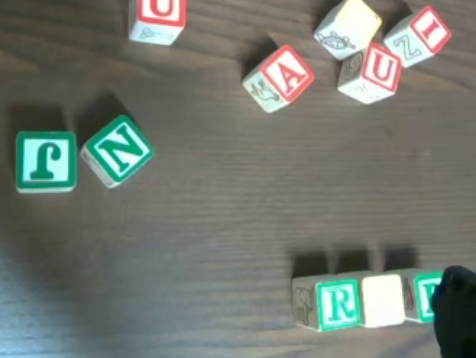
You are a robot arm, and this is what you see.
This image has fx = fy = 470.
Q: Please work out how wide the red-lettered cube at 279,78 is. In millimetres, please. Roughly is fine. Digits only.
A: 40
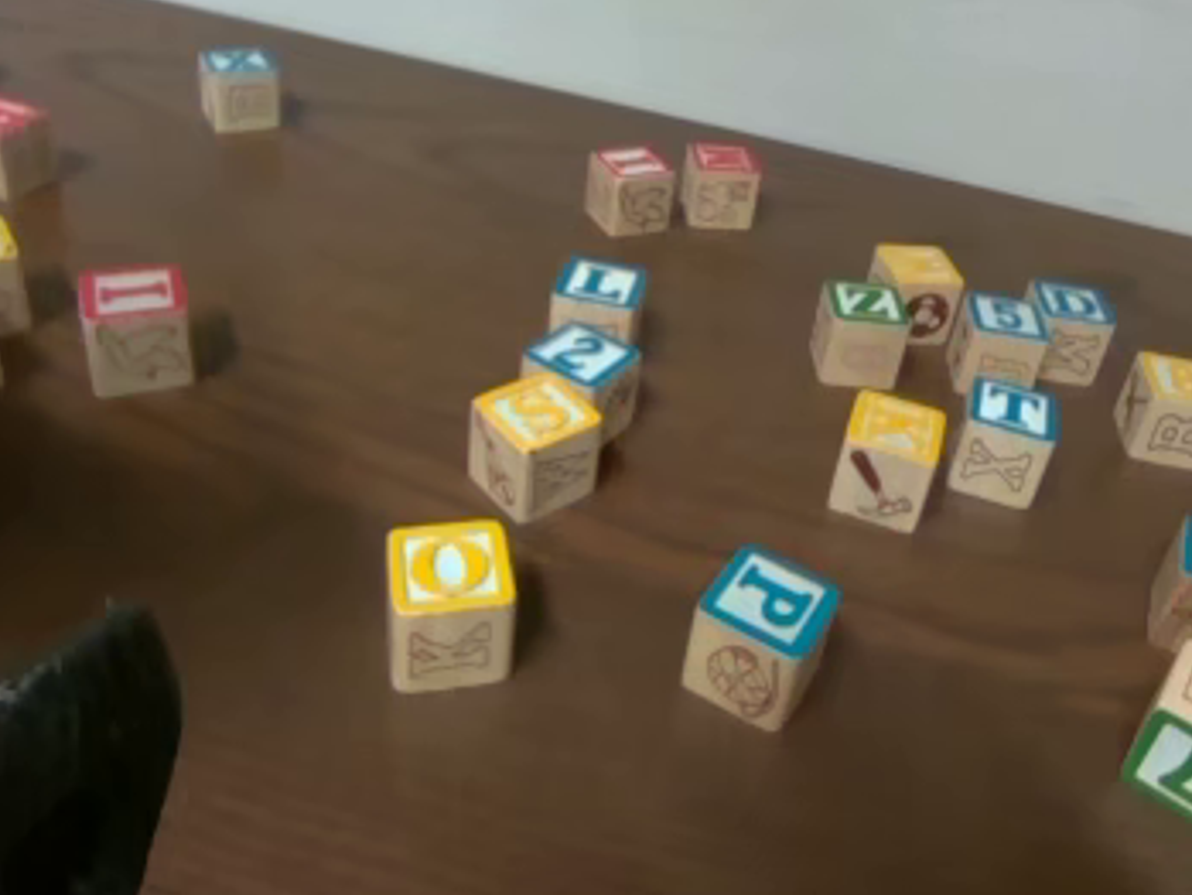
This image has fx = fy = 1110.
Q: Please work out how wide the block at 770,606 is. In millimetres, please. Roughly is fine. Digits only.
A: 33
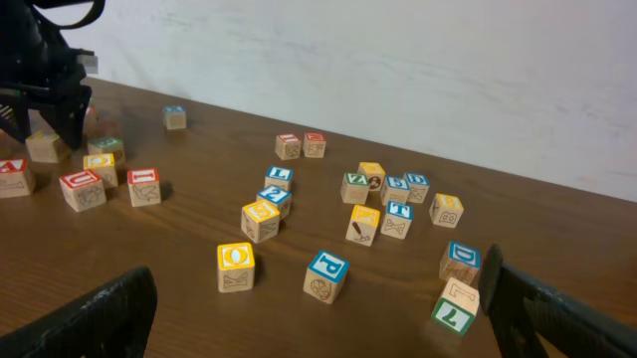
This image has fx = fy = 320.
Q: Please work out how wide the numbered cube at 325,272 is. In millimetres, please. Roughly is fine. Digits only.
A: 33
